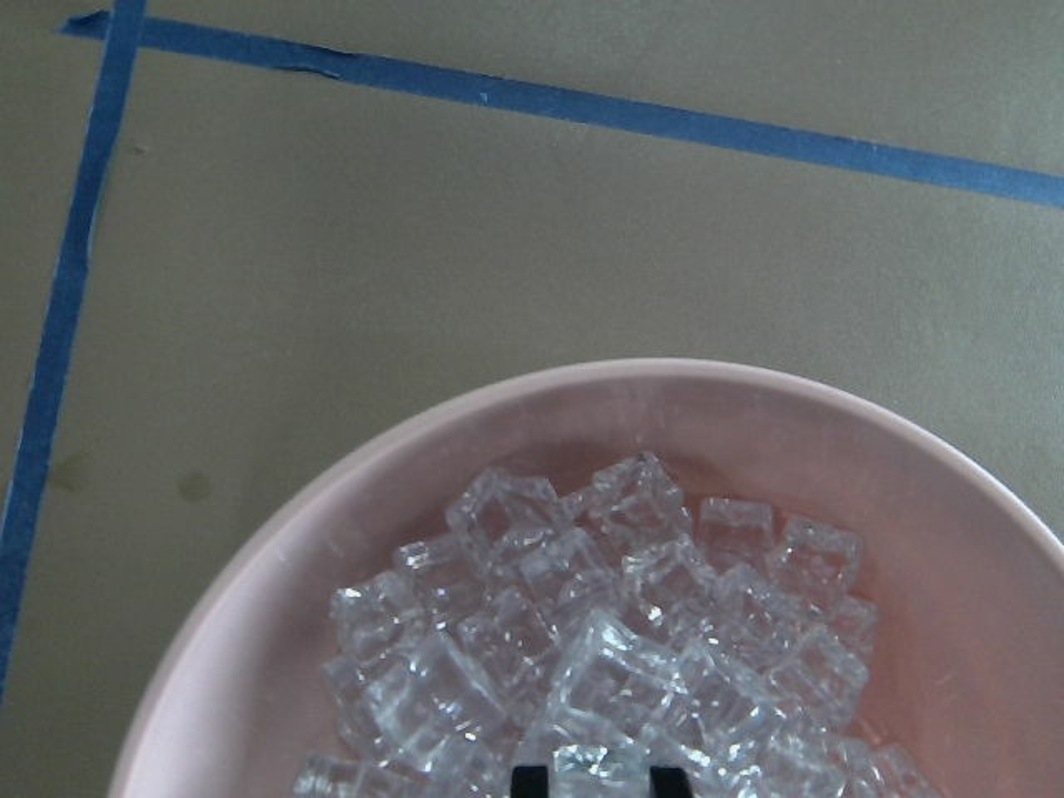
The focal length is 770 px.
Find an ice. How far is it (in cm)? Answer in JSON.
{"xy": [815, 564], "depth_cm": 19.8}
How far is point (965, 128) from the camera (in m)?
0.254
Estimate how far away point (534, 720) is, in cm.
18.6
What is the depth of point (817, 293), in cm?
24.7
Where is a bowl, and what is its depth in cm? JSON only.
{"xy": [961, 574], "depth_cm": 17.0}
